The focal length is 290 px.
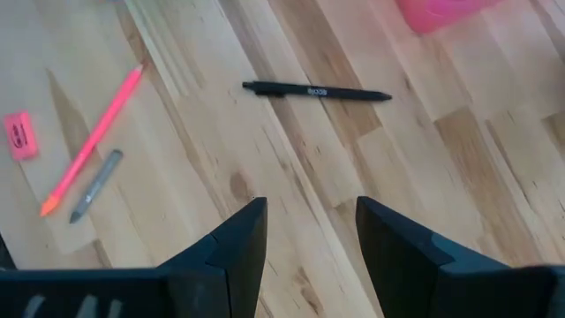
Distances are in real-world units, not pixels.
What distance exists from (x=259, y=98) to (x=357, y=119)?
0.327 ft

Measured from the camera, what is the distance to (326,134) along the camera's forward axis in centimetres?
28.3

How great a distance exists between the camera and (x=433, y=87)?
27.9 cm

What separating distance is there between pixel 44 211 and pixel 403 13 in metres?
0.416

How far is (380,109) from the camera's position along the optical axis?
281 mm

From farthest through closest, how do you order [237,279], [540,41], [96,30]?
1. [96,30]
2. [540,41]
3. [237,279]

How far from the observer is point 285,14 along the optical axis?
0.944 ft

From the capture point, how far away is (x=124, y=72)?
29.5 centimetres

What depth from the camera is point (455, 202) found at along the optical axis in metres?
0.275

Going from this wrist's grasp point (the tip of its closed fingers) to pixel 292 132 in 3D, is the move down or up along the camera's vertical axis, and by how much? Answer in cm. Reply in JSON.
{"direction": "up", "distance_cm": 4.6}

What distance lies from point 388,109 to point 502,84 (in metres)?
0.112

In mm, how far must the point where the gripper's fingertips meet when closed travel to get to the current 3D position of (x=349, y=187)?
179

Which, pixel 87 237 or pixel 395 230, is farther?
pixel 87 237

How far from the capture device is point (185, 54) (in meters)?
0.293

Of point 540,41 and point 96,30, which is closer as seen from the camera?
point 540,41

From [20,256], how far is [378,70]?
41.6 centimetres

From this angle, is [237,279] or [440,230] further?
[440,230]

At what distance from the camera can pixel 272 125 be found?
0.286 meters

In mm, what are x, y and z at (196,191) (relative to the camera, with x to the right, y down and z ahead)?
(-93, 32, 289)

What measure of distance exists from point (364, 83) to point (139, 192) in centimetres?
25.3

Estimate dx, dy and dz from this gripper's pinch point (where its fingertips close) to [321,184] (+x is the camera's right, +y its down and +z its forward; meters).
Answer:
(0.022, 0.005, 0.174)

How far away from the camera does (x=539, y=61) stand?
0.273 meters

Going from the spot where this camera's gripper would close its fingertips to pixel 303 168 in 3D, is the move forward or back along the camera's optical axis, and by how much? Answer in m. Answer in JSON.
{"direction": "forward", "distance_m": 0.175}

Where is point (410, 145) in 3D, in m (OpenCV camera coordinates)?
(0.119, -0.014, 0.279)

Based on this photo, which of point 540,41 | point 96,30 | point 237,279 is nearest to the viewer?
point 237,279

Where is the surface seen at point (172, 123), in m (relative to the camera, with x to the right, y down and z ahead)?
(-0.118, -0.037, 0.292)
